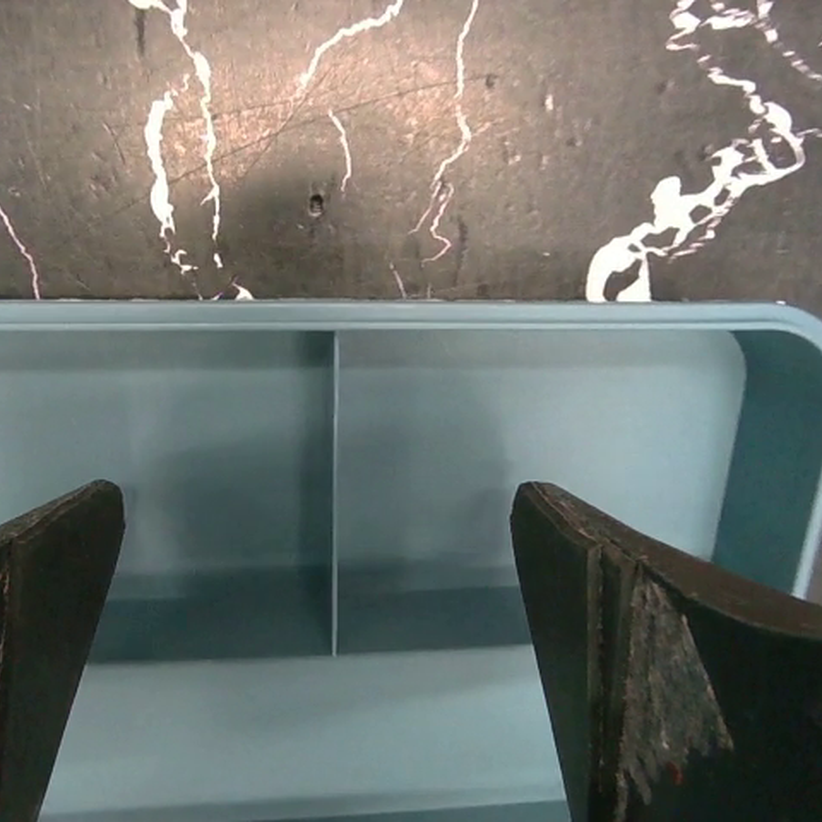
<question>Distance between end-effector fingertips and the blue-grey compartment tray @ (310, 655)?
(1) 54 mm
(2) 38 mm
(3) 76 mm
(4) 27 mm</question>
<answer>(2) 38 mm</answer>
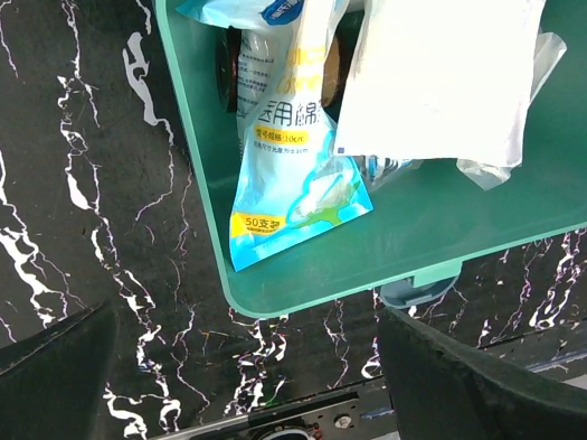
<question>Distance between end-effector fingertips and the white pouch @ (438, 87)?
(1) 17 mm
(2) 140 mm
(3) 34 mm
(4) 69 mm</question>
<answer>(2) 140 mm</answer>
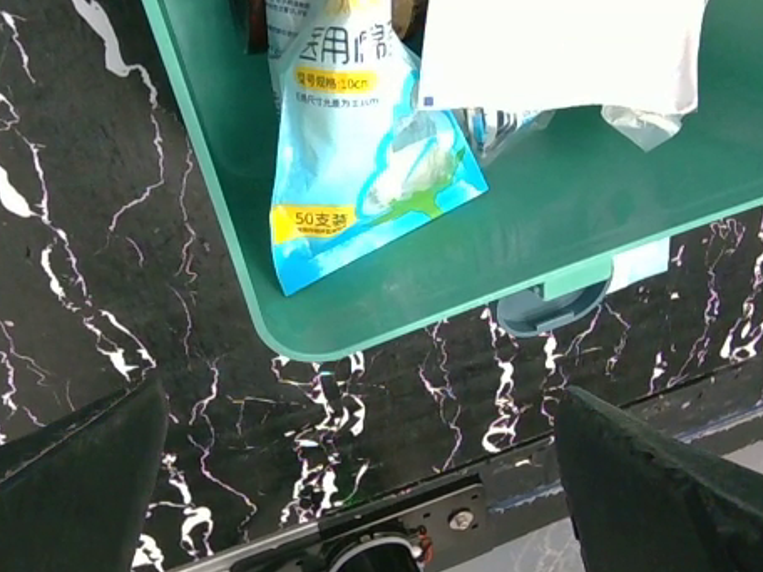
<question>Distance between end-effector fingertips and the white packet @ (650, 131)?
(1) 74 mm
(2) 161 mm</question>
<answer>(2) 161 mm</answer>
